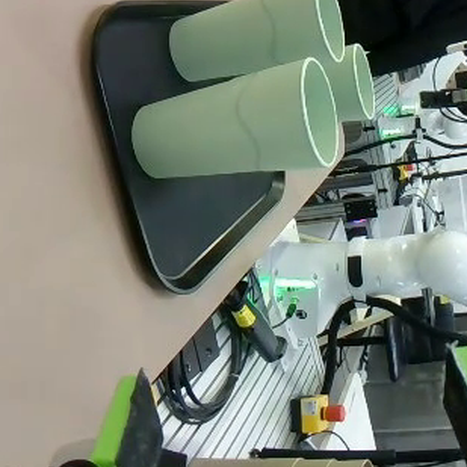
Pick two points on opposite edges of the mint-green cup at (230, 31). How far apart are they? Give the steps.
Physical size ≈ 16.9 cm
Endpoints: (170, 40), (340, 15)
Size in the image = √((340 - 170)² + (40 - 15)²) = 172 px
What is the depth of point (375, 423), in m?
3.70
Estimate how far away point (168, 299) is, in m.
0.47
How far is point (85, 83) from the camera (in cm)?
39.7
